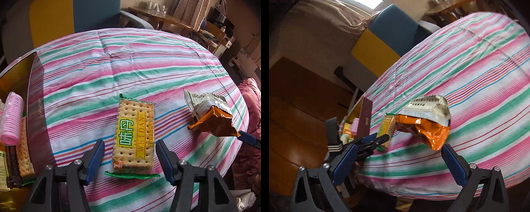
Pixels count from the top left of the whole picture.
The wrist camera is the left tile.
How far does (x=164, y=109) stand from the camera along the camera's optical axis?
0.162 m

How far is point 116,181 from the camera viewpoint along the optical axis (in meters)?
0.098

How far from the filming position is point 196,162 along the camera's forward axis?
119 mm

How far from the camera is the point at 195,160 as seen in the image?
4.77 inches

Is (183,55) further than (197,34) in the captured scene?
No

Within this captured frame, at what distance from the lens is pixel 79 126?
0.128 metres

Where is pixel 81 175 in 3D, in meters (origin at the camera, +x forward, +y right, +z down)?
(0.059, -0.036, 0.050)

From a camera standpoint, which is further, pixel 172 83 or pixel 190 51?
pixel 190 51

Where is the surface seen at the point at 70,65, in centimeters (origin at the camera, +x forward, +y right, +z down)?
(18.9, -12.7, -9.0)

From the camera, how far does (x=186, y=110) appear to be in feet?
0.554

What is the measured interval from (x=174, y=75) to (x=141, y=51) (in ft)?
0.354

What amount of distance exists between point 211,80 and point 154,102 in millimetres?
240

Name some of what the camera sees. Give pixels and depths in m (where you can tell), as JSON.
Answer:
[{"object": "striped tablecloth", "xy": [132, 70], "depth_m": 0.201}, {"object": "pink hair roller", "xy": [11, 117]}, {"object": "wooden side table", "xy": [166, 19]}, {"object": "cracker pack", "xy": [134, 136], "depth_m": 0.114}, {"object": "gold box", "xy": [34, 96]}]

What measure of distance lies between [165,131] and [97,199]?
13.0cm

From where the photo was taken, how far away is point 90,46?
0.763 ft

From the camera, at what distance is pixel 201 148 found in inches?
5.25

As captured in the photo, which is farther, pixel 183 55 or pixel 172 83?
pixel 183 55

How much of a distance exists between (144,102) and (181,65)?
194 millimetres
